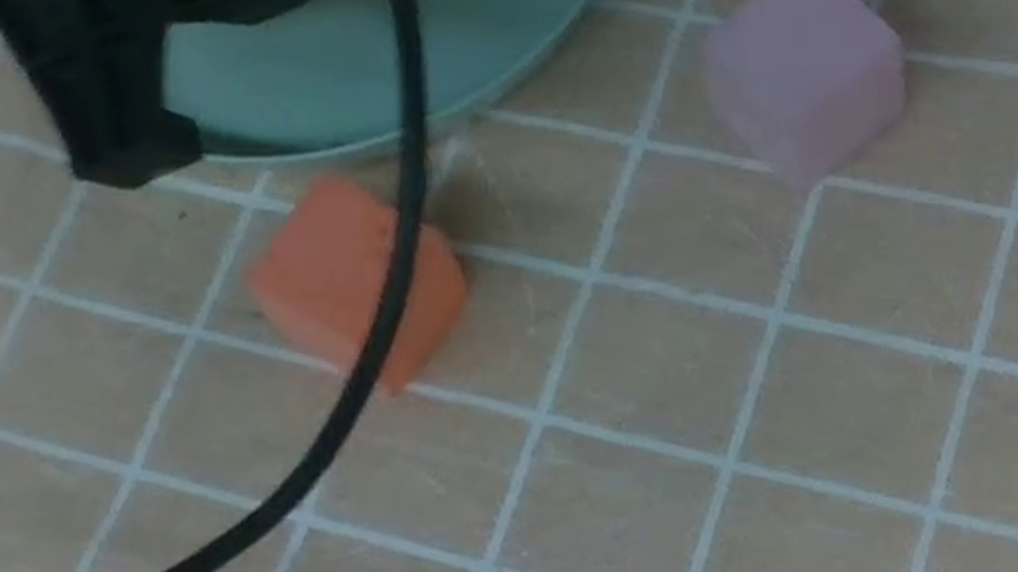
Input: Scanning this image left to right, as in English, would you reach the pink cube @ <801, 60> before or after the centre?
a: after b: before
Output: a
Input: For the quickest grab of the plate @ <283, 83>, should the gripper parked at the left or right edge of the picture be used?
a: left b: right
Output: a
